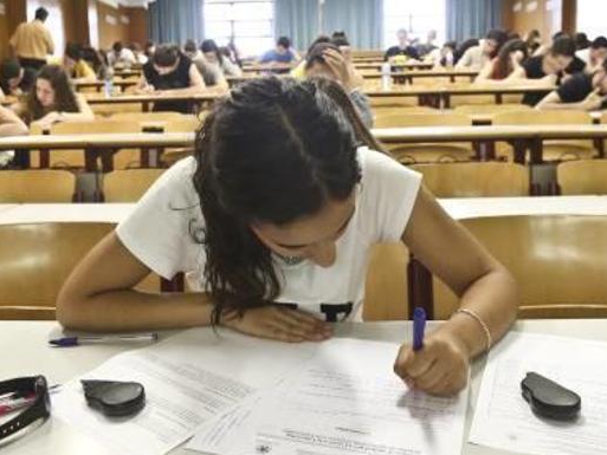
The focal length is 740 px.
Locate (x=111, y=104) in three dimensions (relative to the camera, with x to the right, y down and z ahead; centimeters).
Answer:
(-178, -114, 680)

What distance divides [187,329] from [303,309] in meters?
0.22

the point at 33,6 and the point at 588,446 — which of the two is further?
the point at 33,6

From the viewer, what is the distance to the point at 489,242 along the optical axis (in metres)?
1.74

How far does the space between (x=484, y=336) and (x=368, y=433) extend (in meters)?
0.32

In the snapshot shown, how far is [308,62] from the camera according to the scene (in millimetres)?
3723

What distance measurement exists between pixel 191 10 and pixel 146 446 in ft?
65.5

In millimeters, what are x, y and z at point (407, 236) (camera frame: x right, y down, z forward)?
(189, 17, 1344)

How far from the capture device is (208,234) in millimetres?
1251

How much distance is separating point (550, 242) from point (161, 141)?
2.61 m

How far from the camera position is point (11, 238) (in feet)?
5.95

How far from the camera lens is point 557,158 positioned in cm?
447

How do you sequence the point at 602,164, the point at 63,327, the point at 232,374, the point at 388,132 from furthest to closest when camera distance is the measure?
the point at 388,132
the point at 602,164
the point at 63,327
the point at 232,374

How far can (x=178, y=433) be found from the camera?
3.00 feet

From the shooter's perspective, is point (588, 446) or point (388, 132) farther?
point (388, 132)

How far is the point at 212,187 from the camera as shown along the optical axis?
116 cm

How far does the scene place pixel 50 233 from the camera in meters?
1.83

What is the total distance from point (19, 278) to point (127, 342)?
27.9 inches

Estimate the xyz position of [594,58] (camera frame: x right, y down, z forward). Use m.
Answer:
(2.97, -1.73, 7.54)

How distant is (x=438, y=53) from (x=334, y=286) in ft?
45.8

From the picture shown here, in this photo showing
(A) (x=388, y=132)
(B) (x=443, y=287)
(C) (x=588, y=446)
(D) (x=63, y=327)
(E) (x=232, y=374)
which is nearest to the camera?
(C) (x=588, y=446)

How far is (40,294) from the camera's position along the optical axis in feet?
5.93

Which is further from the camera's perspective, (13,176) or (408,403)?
(13,176)
